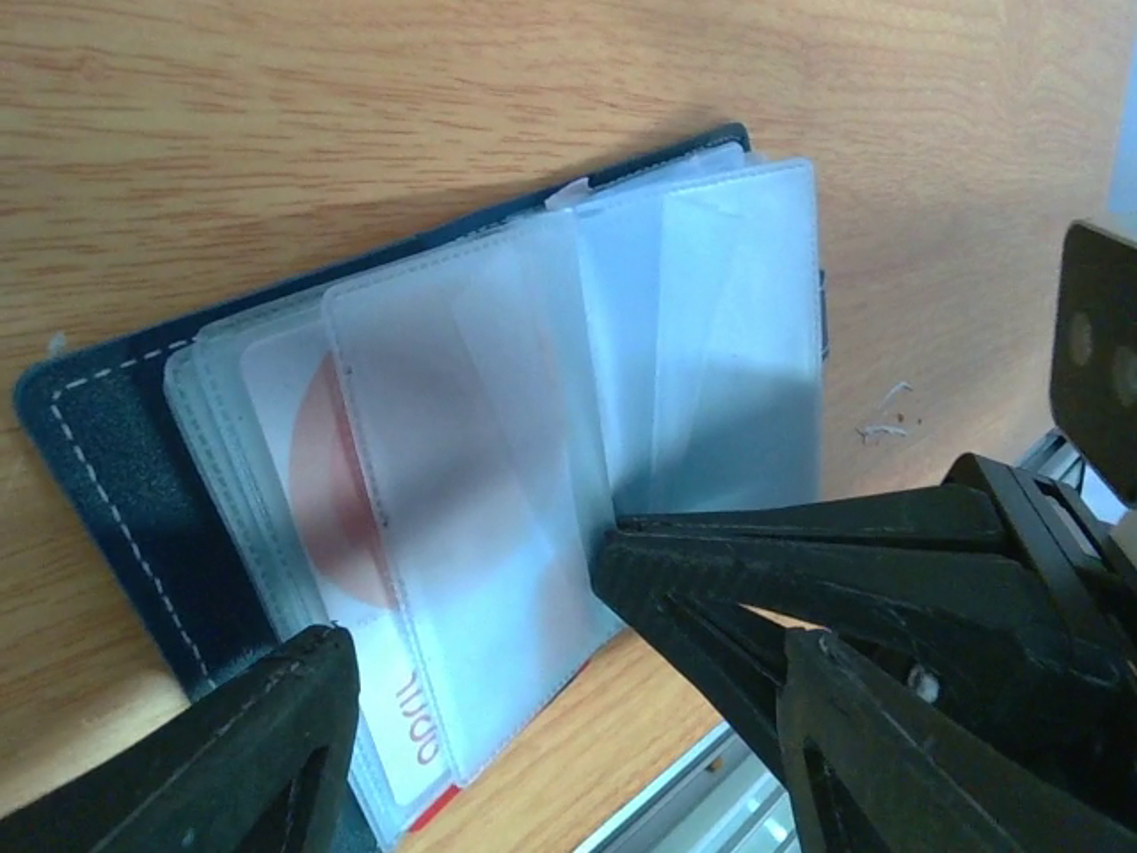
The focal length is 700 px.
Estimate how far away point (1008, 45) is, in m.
0.297
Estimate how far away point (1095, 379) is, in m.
0.124
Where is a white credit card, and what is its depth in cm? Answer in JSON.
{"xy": [286, 368], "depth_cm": 9.2}
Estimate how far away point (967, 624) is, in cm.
11.1
